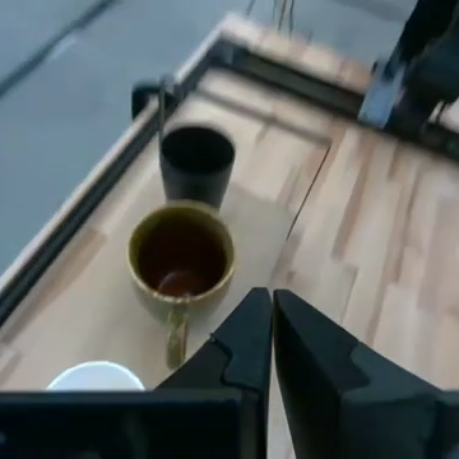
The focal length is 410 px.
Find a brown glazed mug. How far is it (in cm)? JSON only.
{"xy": [181, 242], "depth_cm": 44.0}
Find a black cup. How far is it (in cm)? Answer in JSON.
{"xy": [195, 148], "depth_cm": 48.1}
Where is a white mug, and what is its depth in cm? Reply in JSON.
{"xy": [105, 375], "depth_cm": 35.8}
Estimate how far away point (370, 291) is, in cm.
59.6
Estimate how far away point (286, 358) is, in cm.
8.7
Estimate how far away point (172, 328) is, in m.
0.399
